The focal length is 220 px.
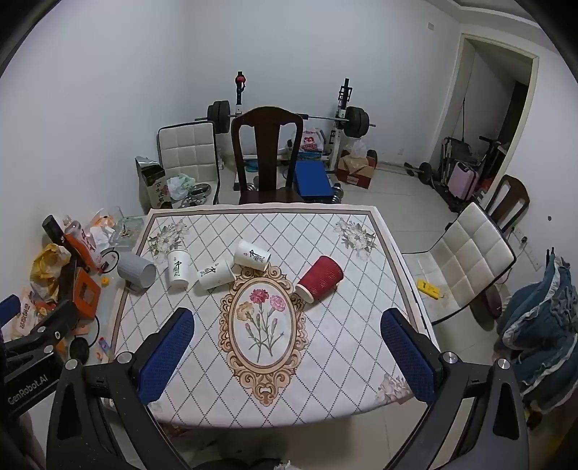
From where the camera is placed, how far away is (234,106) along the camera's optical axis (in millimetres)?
1887

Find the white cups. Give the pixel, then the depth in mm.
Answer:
(178, 269), 543 mm

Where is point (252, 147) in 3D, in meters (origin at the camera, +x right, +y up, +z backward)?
(-0.391, 1.107, -2.322)

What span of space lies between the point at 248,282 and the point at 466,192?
111.93 inches

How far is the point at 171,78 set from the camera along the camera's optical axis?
1174mm

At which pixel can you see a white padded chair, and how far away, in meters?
(466, 260), 0.866 meters

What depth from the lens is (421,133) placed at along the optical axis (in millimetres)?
2297

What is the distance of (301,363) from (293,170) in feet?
3.951

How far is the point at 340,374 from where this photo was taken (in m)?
0.448

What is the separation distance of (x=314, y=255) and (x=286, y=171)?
1.689m

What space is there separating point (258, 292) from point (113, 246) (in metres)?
0.578

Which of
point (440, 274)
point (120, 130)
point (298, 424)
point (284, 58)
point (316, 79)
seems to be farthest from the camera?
point (316, 79)

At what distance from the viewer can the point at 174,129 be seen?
1.185m

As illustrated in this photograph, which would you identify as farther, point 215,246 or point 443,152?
point 443,152

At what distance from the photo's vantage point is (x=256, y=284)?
599 millimetres

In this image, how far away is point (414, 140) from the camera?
7.771ft

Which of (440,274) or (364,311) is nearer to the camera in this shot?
(364,311)

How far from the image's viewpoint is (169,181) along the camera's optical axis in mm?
1210

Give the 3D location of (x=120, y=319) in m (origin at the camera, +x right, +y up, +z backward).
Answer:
(-0.473, -0.210, -0.475)

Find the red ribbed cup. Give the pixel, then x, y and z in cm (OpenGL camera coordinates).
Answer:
(319, 278), at (8.0, -8.1, -54.6)
